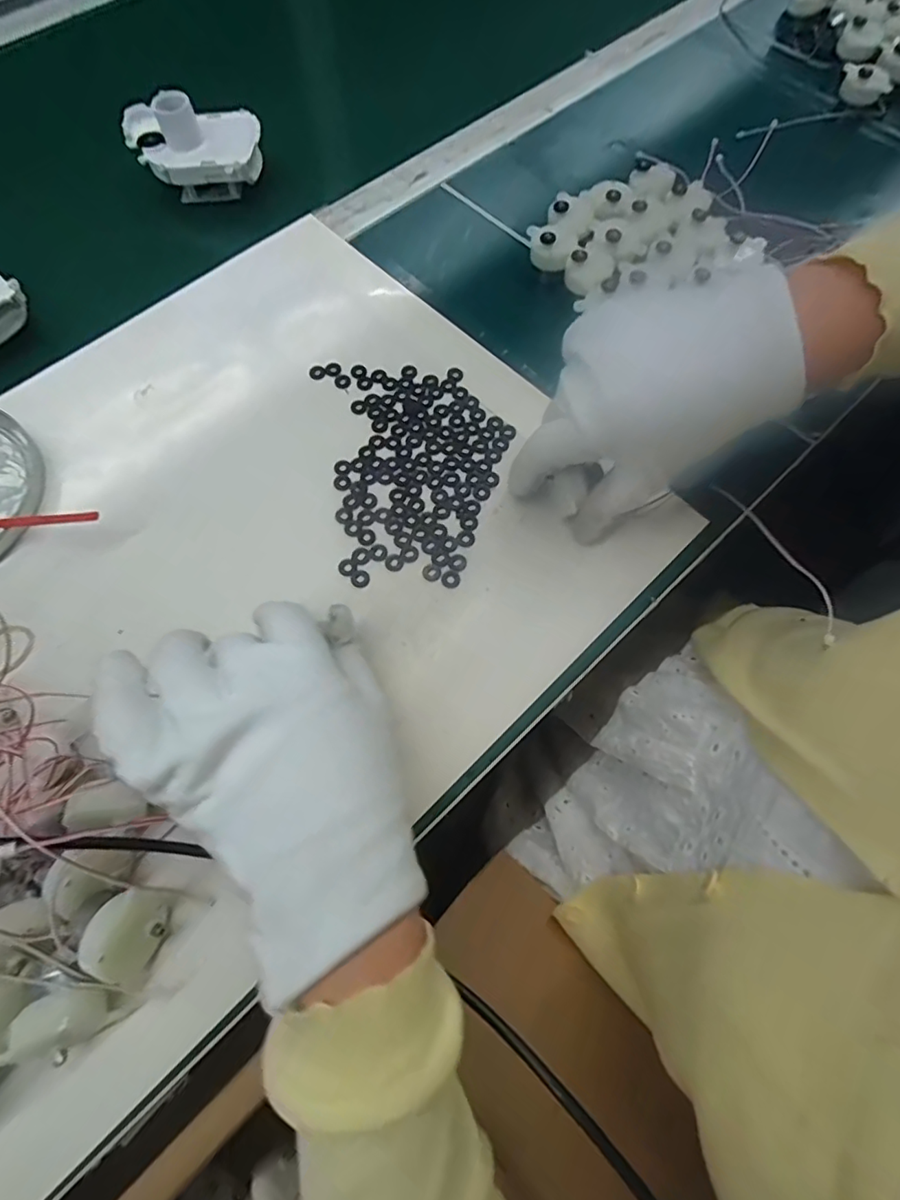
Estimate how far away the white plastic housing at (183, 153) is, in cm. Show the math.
Endpoints: (123, 136), (261, 136)
Real size: about 10.6 cm
Size in pixels = 261 - 123 = 138 px
Focal length: about 530 px
Depth = focal length * real size / size in pixels = 530 * 10.6 / 138 = 40.7 cm
